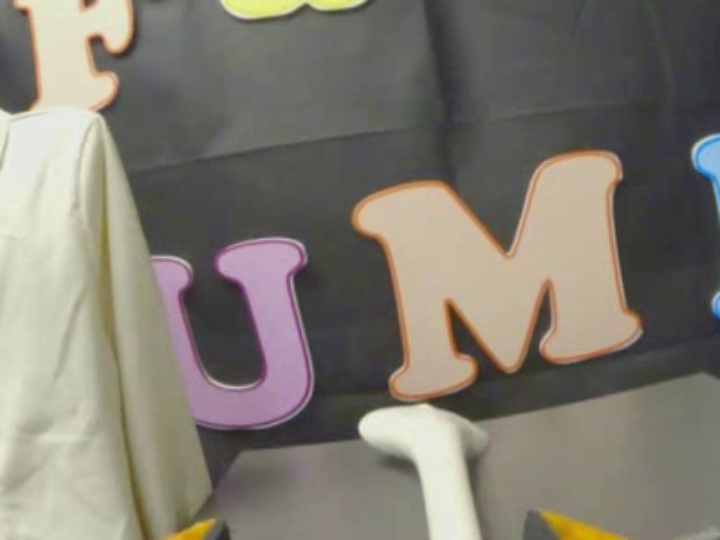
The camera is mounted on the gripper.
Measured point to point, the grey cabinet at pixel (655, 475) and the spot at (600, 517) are three inches apart.
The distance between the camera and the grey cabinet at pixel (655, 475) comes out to sixteen inches.
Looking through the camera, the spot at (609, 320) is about twenty-seven inches away.
